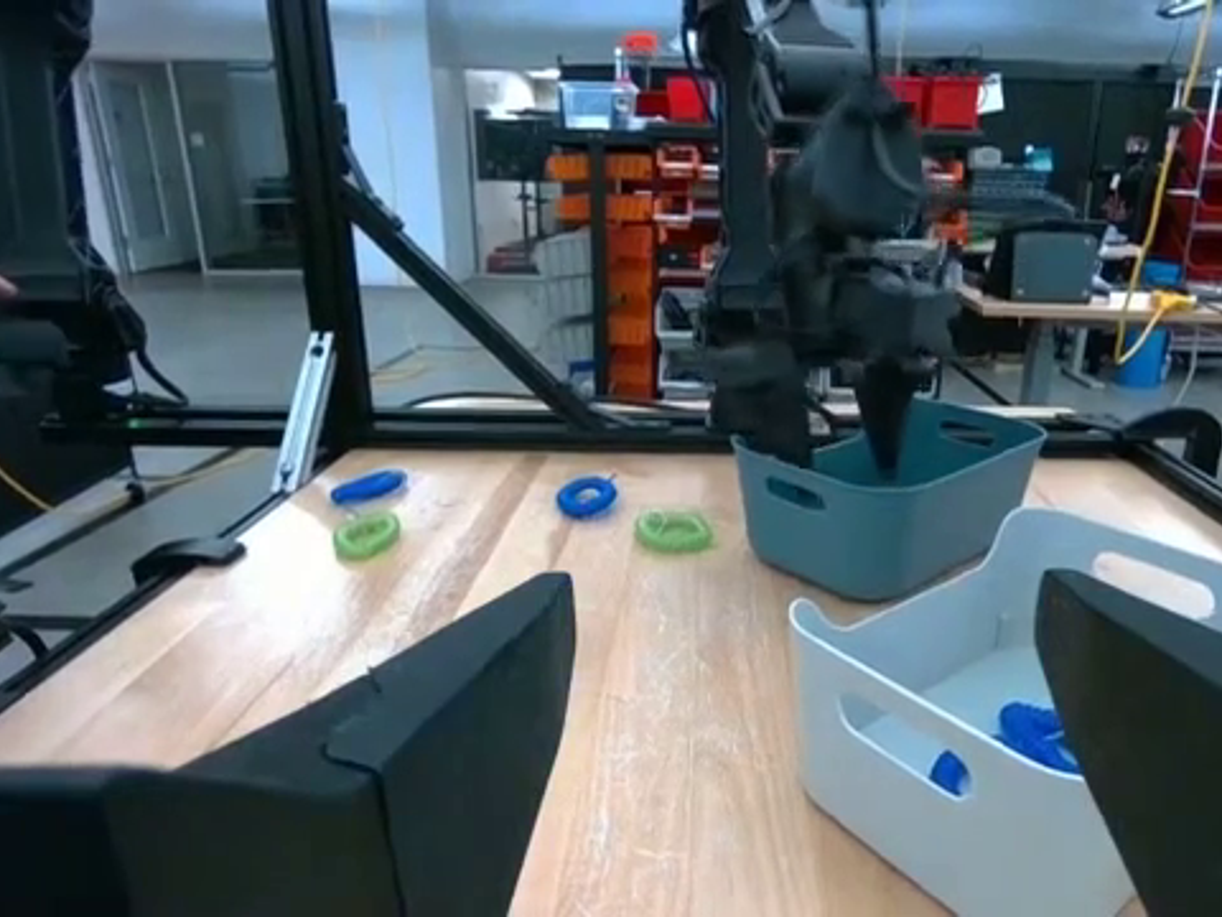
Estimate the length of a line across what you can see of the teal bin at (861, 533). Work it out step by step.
Actual span ≈ 18.9 cm
Edges: (750, 532), (1031, 473)
Span in the image = sqrt((1031 - 750)^2 + (532 - 473)^2) = 287 px
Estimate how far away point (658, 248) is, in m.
2.549
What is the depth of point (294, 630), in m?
0.449
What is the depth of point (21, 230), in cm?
67.5
